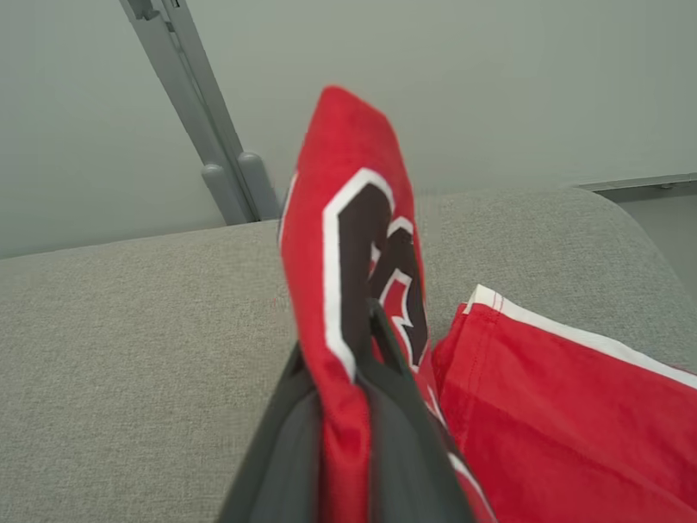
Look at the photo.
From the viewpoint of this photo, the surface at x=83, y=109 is 56.5 cm away.
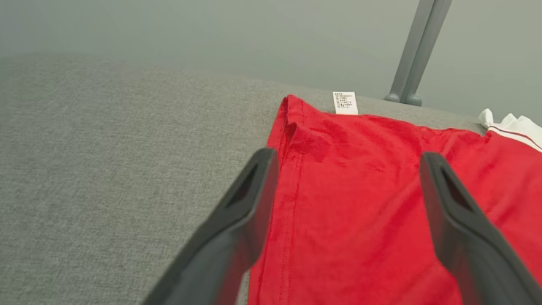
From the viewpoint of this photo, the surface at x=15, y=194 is 24.7 cm away.
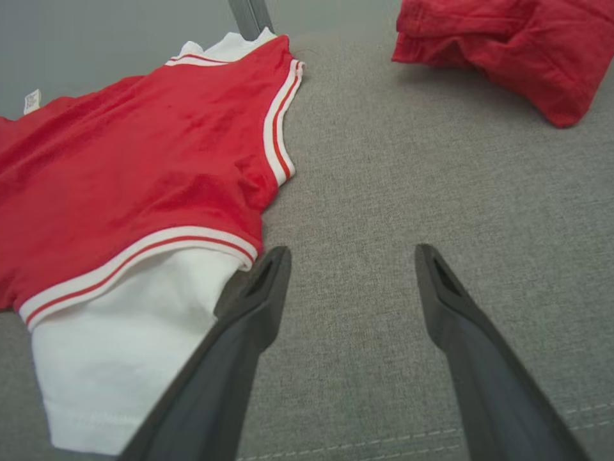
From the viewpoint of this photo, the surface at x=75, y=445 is 14.4 cm away.
